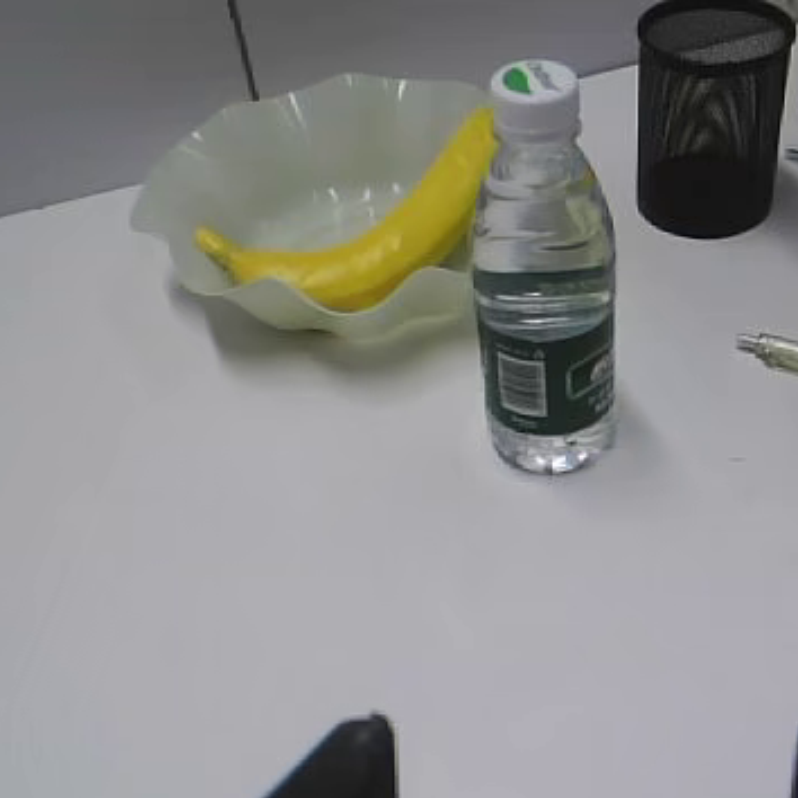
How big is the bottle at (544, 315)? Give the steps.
Real span ≈ 17.0 cm
Endpoints: (544, 61), (544, 472)
Span in pixels = 472 − 61 = 411 px
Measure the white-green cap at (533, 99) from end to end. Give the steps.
Real span ≈ 2.9 cm
Endpoints: (492, 99), (578, 99)
Span in pixels = 578 − 492 = 86 px
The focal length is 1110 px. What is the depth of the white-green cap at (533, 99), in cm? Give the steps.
Depth = focal length × real span / span in pixels = 1110 × 2.9 / 86 = 37.4 cm
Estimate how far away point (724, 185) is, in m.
0.59
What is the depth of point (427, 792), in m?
0.39
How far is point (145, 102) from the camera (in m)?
0.64
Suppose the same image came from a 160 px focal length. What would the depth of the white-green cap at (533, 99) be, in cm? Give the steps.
Depth = focal length × real span / span in pixels = 160 × 2.9 / 86 = 5.4 cm
